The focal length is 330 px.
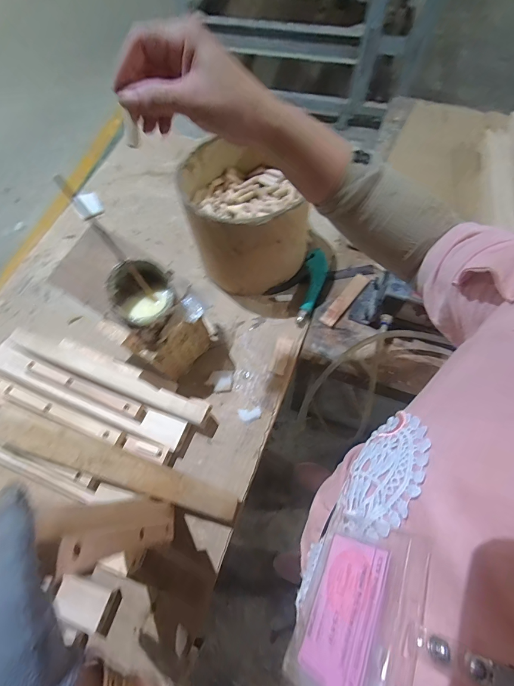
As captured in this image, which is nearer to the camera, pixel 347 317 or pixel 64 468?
pixel 64 468

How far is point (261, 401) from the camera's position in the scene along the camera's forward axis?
1.833ft

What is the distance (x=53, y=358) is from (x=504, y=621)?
627 mm

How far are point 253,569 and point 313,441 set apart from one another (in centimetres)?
49.5

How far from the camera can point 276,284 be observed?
2.065 feet

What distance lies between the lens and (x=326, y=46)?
1702mm

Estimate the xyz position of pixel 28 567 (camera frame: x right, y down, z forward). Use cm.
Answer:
(-11.5, 11.3, 16.7)

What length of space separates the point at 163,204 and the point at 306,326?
43.7cm

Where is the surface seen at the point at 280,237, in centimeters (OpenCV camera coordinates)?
(3.6, -16.3, 51.3)

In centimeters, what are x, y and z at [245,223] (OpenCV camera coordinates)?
(-1.6, -16.8, 46.6)

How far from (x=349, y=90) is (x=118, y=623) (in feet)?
8.460

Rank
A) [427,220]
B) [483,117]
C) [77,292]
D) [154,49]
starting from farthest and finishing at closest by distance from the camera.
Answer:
[483,117] → [77,292] → [427,220] → [154,49]

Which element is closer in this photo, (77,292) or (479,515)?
(479,515)

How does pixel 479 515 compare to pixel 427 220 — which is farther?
pixel 427 220

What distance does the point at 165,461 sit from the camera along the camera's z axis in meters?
0.506

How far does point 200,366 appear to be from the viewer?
587mm

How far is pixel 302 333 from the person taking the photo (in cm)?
60.4

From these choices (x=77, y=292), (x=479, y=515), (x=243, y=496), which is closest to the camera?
(x=479, y=515)

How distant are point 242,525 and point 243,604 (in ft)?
0.764

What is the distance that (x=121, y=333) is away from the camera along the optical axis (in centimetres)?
45.9

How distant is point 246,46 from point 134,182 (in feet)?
5.000

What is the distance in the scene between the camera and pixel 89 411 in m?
0.535

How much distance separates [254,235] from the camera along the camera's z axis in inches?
19.30
